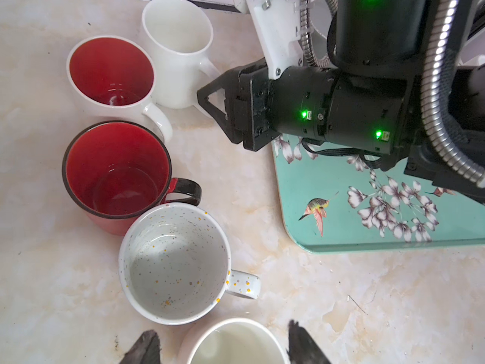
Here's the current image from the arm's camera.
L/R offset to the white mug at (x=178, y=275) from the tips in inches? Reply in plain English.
Maybe 1.9 in to the left.

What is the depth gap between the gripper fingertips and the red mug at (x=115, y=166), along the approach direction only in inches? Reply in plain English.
Something like 8.4 in.

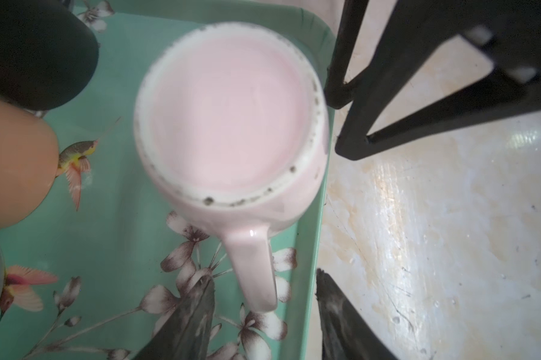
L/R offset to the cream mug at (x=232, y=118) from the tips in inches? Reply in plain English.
Maybe 0.3 in to the left.

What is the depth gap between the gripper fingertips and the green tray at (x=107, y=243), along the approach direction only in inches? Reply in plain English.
Something like 2.0 in.

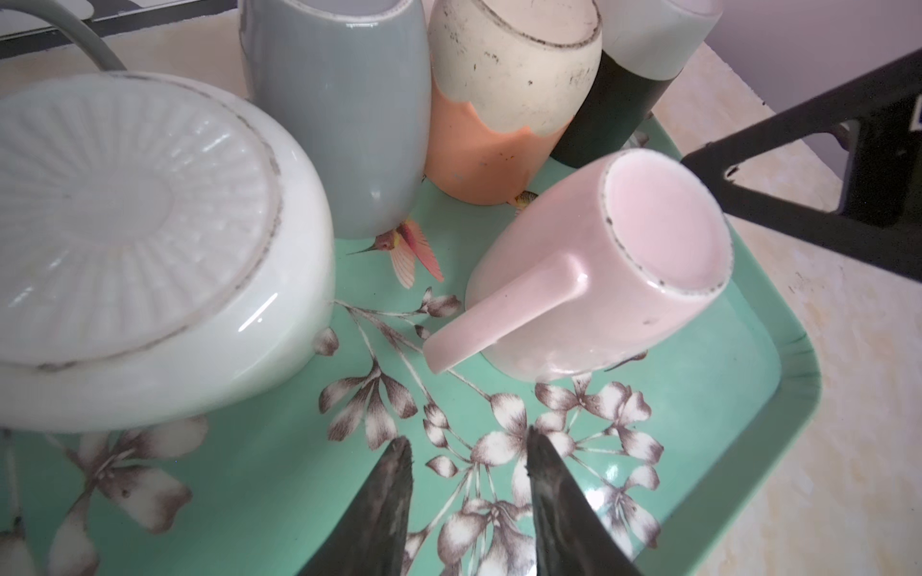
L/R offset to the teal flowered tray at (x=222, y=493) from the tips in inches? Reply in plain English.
Maybe 3.9 in to the left.

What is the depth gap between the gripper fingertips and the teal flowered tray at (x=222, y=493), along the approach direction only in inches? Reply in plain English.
Something like 0.7 in.

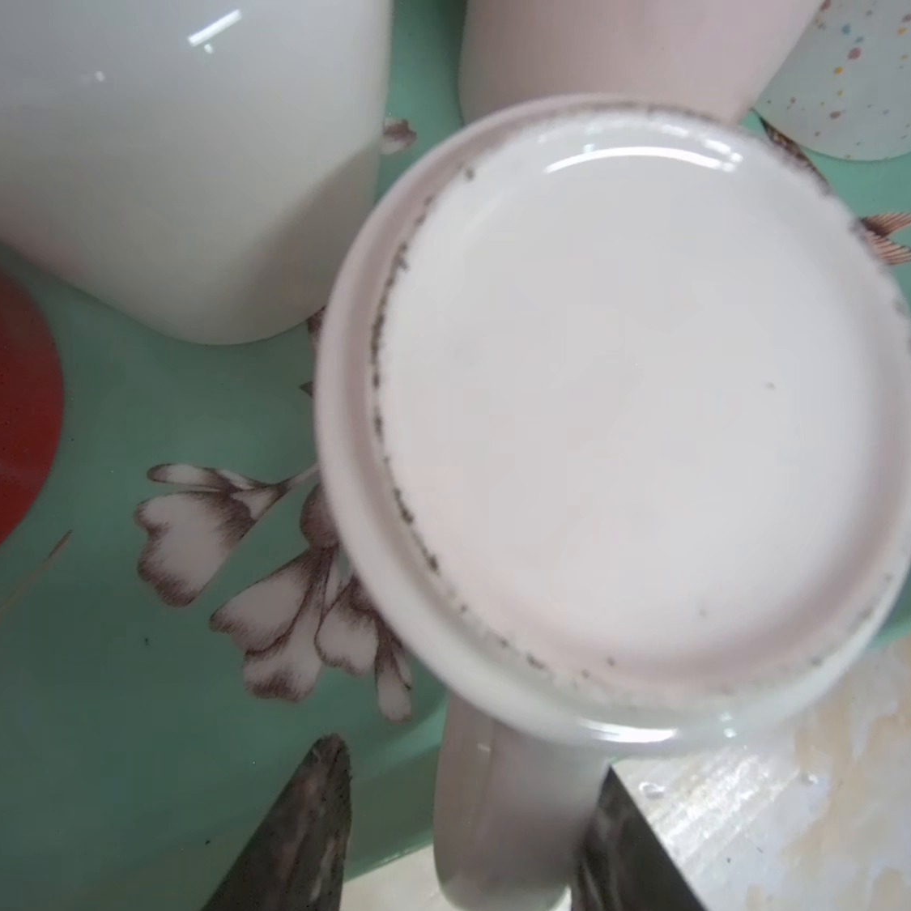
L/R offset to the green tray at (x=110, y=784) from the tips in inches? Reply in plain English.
Maybe 3.0 in to the left.

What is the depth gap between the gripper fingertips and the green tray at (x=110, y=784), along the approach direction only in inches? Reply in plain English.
Something like 0.7 in.

